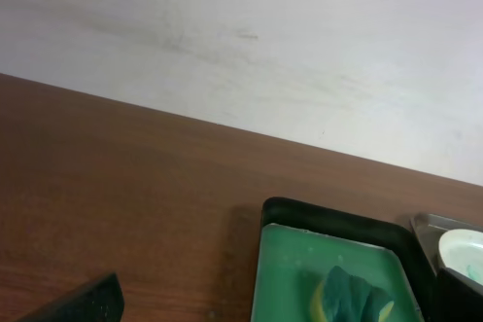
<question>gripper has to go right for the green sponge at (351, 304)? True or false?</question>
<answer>true</answer>
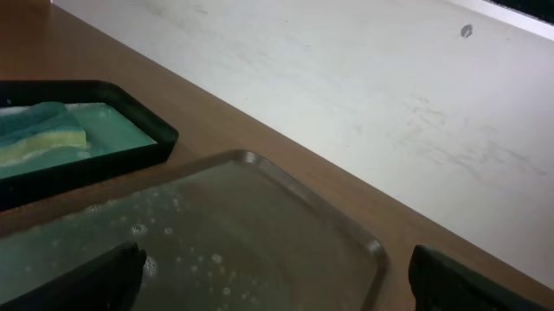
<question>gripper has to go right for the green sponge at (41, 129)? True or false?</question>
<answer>false</answer>
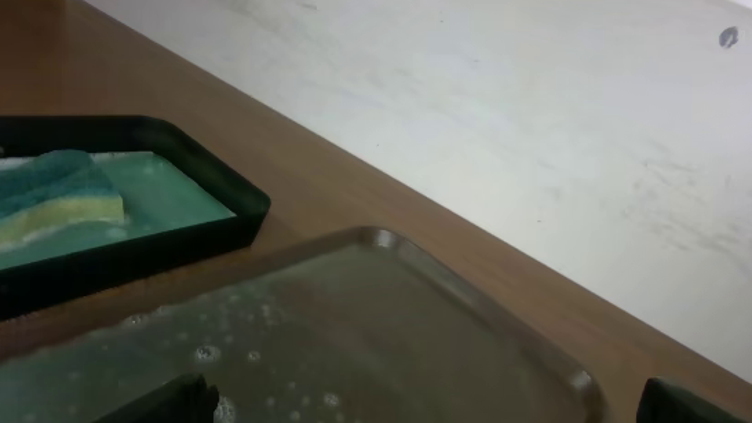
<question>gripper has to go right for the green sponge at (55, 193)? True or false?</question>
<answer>false</answer>
